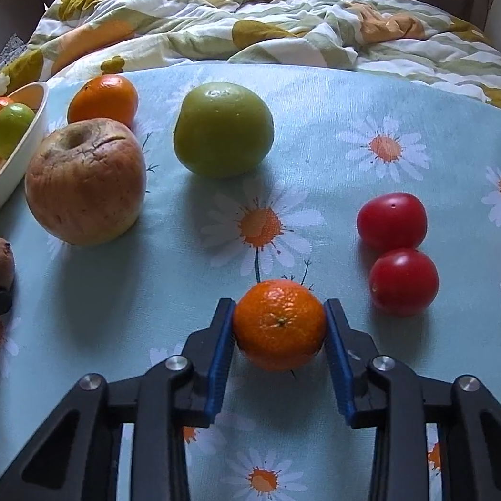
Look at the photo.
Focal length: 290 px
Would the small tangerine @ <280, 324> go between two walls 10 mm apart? no
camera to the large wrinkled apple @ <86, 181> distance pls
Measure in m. 0.106 m
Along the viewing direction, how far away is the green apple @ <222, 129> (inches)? 5.3 in
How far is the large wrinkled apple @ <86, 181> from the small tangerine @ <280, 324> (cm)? 10.0 cm
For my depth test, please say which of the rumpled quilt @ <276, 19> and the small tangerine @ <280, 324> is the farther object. the rumpled quilt
